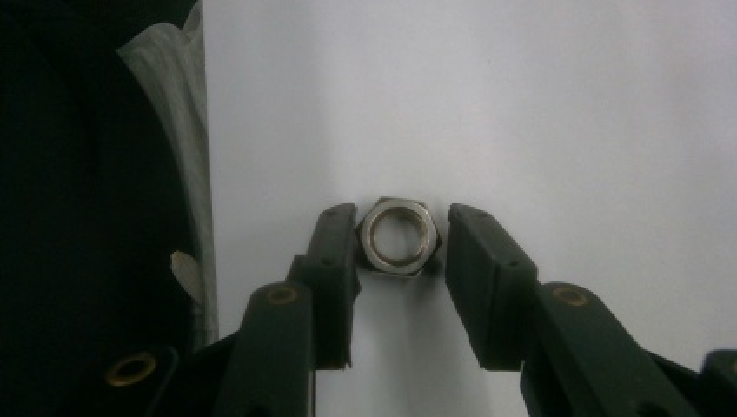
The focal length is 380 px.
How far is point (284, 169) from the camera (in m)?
0.12
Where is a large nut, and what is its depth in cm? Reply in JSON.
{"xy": [391, 207], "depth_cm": 9.0}
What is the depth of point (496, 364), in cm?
7.4
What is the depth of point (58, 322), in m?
0.13
